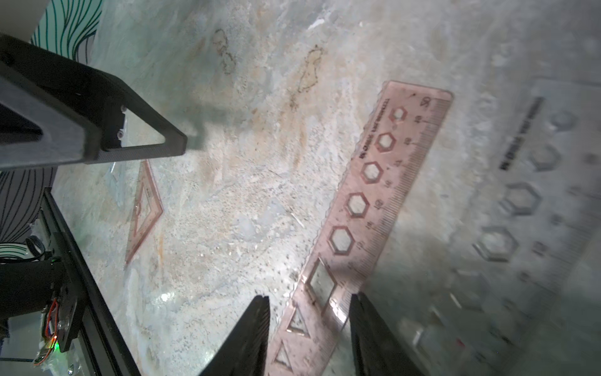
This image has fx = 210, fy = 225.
- the pink ruler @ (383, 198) horizontal offset from tool tip: 3.6 centimeters right
- the pink ruler approach depth from fingertips: 2.5 centimeters
- the pink ruler vertical misalignment, end effector frame: 3.8 centimeters up
